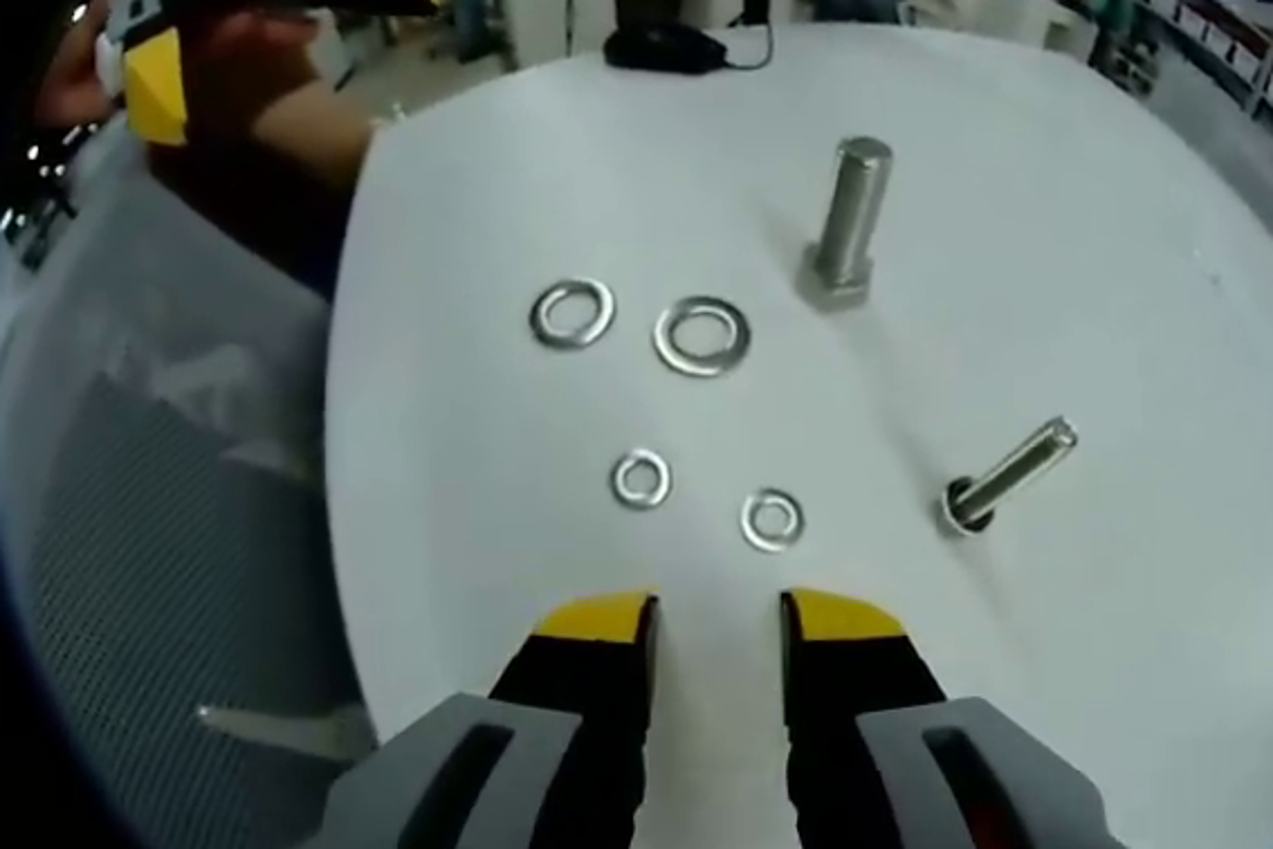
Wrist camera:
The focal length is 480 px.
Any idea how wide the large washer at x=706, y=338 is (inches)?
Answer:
1.4 in.
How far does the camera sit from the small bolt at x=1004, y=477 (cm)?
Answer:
10.9 cm.
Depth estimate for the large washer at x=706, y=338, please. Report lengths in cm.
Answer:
17.9 cm.
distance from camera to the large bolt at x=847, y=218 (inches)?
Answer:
6.1 in.
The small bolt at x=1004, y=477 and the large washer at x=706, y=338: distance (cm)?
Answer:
11.5 cm.
